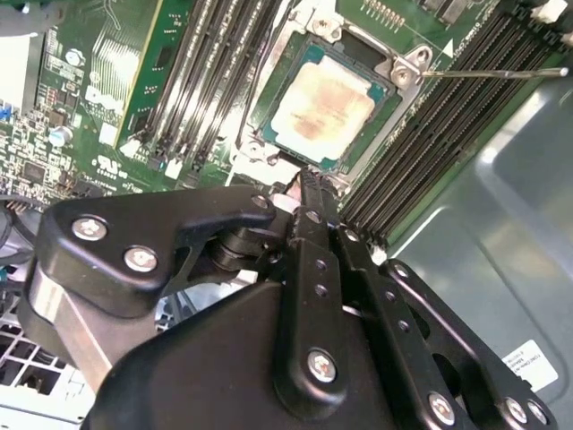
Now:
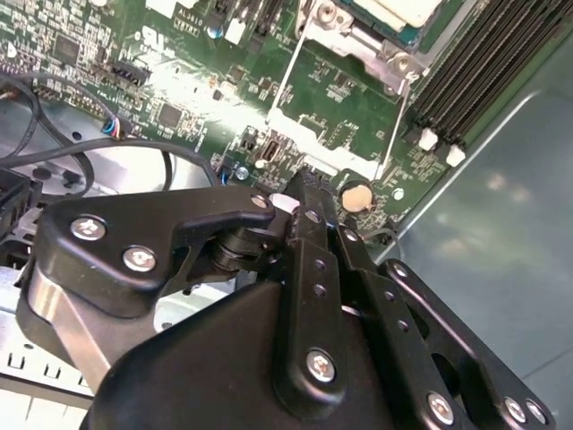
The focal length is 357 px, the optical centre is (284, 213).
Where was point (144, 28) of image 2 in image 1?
[99, 156]
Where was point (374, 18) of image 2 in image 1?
[296, 152]
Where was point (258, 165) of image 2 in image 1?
hidden
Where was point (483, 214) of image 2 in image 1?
hidden
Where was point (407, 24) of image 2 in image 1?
[325, 157]
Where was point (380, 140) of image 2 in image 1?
hidden
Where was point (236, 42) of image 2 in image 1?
[175, 178]
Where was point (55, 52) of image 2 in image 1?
[25, 174]
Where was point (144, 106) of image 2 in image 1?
hidden
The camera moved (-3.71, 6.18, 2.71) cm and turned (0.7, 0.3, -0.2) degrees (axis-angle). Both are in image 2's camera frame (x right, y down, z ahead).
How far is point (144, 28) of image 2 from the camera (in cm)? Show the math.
Same point in image 1: (99, 156)
Lens distortion: small
With the camera's turn undone = (99, 156) rotated by (-0.7, -0.3, 0.2) degrees = (97, 160)
Parallax in y = 160 − 28 = 132 px
Pixels from centre = 160 − 213 = -53 px
Depth = (focal length × move down − pixels from centre × move ahead) ÷ parallax = (357 × 6.18 − (-53) × 2.71) ÷ 132 = (2206.26 − (-143.63)) ÷ 132 = 2349.89 ÷ 132 = 17.8 cm
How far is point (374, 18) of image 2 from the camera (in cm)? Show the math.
Same point in image 1: (296, 152)
Lens distortion: small
With the camera's turn undone = (296, 152) rotated by (-0.7, -0.3, 0.2) degrees = (294, 157)
Parallax in y = 157 − 18 = 139 px
Pixels from centre = 157 − 213 = -56 px
Depth = (focal length × move down − pixels from centre × move ahead) ÷ parallax = (357 × 6.18 − (-56) × 2.71) ÷ 139 = (2206.26 − (-151.76)) ÷ 139 = 2358.02 ÷ 139 = 17.0 cm
